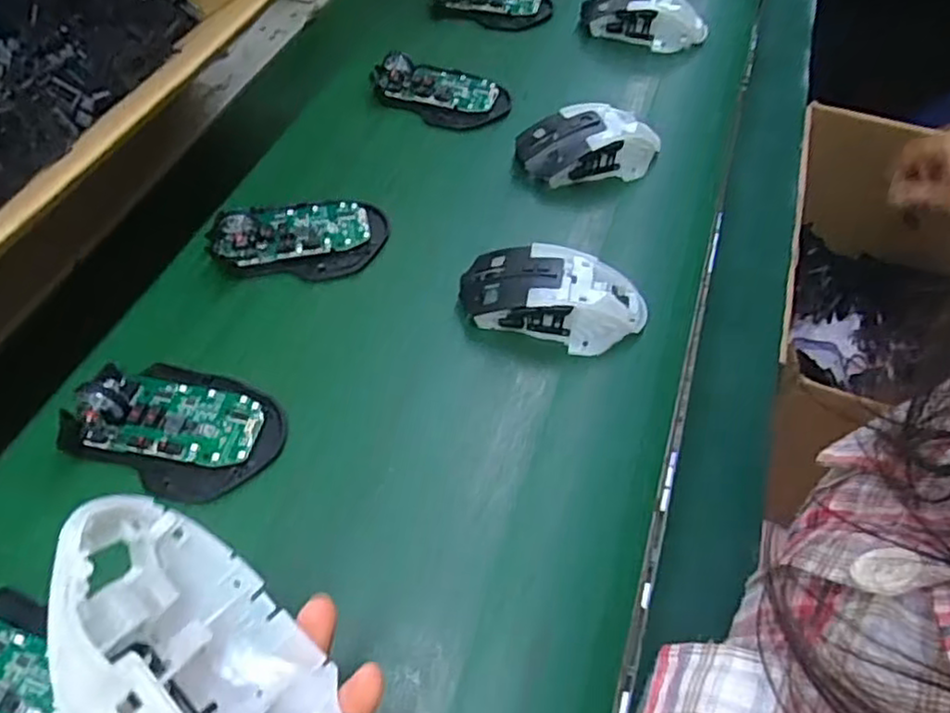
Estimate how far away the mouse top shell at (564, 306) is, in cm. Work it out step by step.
Endpoints: (463, 273), (645, 326)
Real size ≈ 11.8 cm
Size in the image = sqrt((645 - 463)^2 + (326 - 273)^2) = 190 px
Focal length ≈ 680 px
Depth = focal length * real size / size in the image = 680 * 11.8 / 190 = 42.2 cm
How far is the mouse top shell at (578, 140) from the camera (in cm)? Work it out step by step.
Endpoints: (514, 152), (660, 138)
Real size ≈ 11.0 cm
Size in the image = sqrt((660 - 514)^2 + (152 - 138)^2) = 147 px
Depth = focal length * real size / size in the image = 680 * 11.0 / 147 = 50.9 cm
